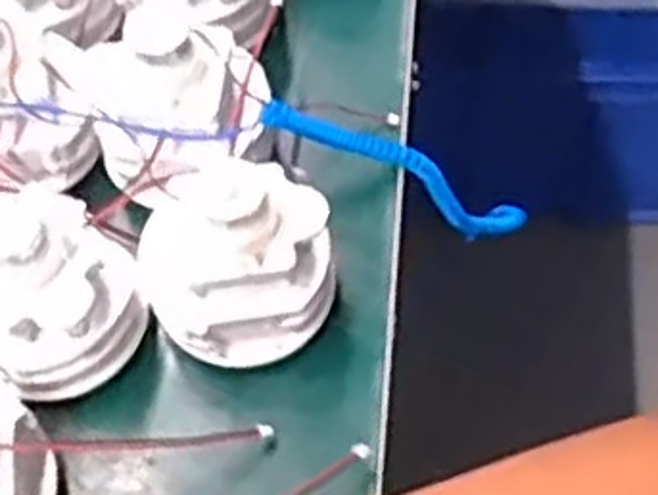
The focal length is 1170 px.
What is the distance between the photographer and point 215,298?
431 millimetres

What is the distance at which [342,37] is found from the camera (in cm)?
54.3

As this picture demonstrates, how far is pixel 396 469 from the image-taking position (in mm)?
1460

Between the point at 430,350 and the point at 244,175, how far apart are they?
1.033 m

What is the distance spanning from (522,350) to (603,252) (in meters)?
0.170

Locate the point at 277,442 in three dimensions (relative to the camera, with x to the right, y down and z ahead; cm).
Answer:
(-1.9, 7.4, 45.2)

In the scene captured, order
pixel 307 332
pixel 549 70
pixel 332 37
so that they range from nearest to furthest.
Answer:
pixel 307 332 < pixel 332 37 < pixel 549 70

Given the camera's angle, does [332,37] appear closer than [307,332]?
No

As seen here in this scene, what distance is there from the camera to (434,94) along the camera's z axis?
1.105 meters

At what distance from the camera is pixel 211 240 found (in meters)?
0.427

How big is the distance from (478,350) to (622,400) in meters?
0.242

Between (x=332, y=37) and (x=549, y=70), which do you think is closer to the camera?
(x=332, y=37)

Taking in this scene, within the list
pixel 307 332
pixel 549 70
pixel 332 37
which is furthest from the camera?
pixel 549 70

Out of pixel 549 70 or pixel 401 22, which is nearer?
pixel 401 22

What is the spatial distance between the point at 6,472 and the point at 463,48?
28.22 inches

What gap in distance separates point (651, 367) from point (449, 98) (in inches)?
23.78

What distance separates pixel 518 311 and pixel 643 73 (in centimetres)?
41.7

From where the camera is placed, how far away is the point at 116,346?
464 mm

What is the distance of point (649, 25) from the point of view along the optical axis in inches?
40.32

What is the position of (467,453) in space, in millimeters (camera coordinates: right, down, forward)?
(178, 263, 1507)

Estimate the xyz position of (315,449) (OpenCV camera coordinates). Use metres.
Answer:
(-0.005, 0.077, 0.452)

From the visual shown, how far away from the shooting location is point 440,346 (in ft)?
4.724

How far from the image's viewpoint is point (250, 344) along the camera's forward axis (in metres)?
0.452
